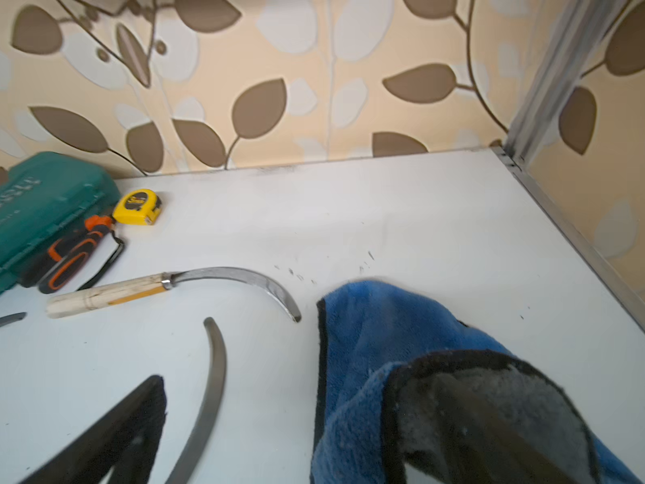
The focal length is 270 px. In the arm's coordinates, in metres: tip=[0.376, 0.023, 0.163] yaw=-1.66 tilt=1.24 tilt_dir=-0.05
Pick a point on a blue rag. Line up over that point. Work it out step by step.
Blue rag: pixel (381, 326)
Where the gripper would land: (320, 462)
Offset right in the image ≈ 0.065 m
Offset up in the image ≈ 0.096 m
Image right, in the arm's axes = (cos(yaw), sin(yaw)) = (cos(-1.66), sin(-1.66)) = (-0.089, -0.996)
Image up, in the arm's axes = (-sin(yaw), cos(yaw)) = (0.996, -0.089)
Move = offset right * image right + offset up * image up = 0.065 * (-0.089, -0.996) + 0.096 * (0.996, -0.089) = (0.090, -0.073) m
New position = tip + move = (0.376, 0.023) + (0.090, -0.073) = (0.466, -0.050) m
Length of the move = sqrt(0.090^2 + (-0.073)^2) = 0.116 m
Already lined up (within 0.02 m)? 0.116 >= 0.02, so no
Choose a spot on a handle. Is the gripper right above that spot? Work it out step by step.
Handle: pixel (110, 295)
Where the gripper would land: (320, 462)
Offset right in the image ≈ -0.244 m
Offset up in the image ≈ 0.149 m
Image right, in the arm's axes = (cos(yaw), sin(yaw)) = (cos(-1.66), sin(-1.66)) = (-0.089, -0.996)
Image up, in the arm's axes = (-sin(yaw), cos(yaw)) = (0.996, -0.089)
Move = offset right * image right + offset up * image up = -0.244 * (-0.089, -0.996) + 0.149 * (0.996, -0.089) = (0.170, 0.230) m
New position = tip + move = (0.376, 0.023) + (0.170, 0.230) = (0.546, 0.253) m
Length of the move = sqrt(0.170^2 + 0.230^2) = 0.286 m
Lined up (within 0.02 m)? 0.286 >= 0.02, so no
